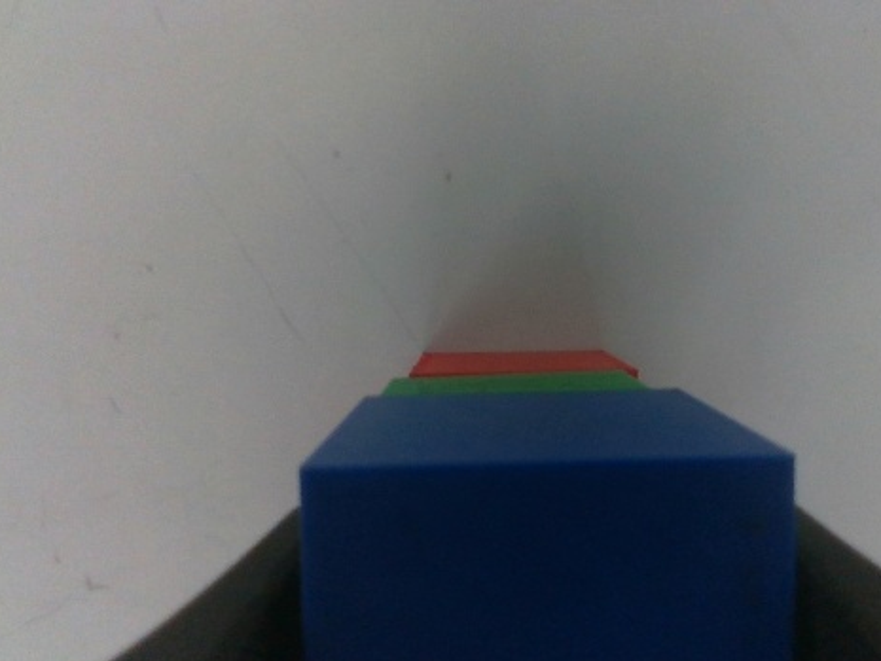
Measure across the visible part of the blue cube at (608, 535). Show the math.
Actual size: about 5.5 cm
Opposite edges: (304, 535), (792, 535)
Size in the image = 792 - 304 = 488 px
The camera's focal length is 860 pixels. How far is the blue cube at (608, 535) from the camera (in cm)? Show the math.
Depth = focal length * actual size / size in the image = 860 * 5.5 / 488 = 9.7 cm
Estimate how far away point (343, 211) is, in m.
0.230
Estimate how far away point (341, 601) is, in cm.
9.2
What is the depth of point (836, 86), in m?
0.228
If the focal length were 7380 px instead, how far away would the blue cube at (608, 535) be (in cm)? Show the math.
Depth = focal length * actual size / size in the image = 7380 * 5.5 / 488 = 83.2 cm
